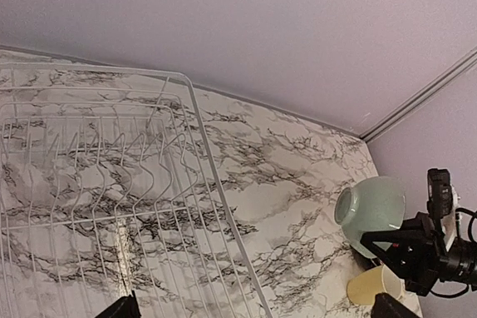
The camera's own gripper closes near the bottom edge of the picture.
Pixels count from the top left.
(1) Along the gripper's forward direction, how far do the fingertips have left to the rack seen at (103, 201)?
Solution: Still 25 cm.
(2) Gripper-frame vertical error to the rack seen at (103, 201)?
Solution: Shift 11 cm down.
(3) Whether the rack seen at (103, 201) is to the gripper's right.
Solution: no
